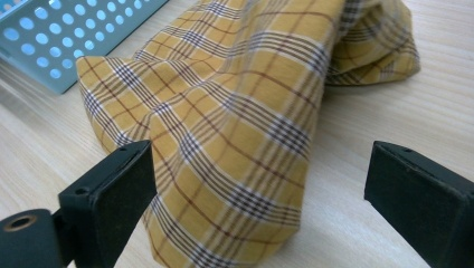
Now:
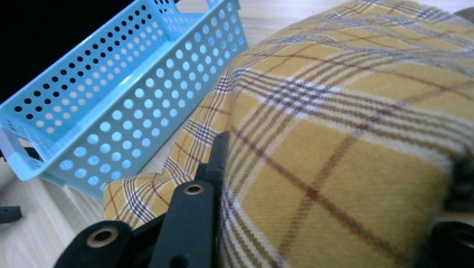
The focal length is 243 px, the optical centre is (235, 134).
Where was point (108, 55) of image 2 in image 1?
out of view
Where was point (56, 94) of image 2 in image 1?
out of view
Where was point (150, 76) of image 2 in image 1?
out of view
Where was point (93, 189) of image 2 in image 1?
[43, 72]
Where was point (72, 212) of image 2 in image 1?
[17, 105]
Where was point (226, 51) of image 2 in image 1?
out of view
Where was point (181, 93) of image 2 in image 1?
out of view
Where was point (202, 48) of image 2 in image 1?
out of view
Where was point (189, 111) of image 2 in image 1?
[144, 15]
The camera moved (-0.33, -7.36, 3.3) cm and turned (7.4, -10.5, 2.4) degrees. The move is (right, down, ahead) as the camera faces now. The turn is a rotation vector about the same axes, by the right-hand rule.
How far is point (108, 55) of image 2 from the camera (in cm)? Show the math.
Same point in image 1: out of view, so can't triangulate
Depth ~ 38.9 cm
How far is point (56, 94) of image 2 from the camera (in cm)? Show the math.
Same point in image 1: out of view, so can't triangulate
Depth ~ 35.5 cm
